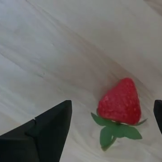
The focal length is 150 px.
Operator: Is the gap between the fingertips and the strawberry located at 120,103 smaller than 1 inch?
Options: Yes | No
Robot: Yes
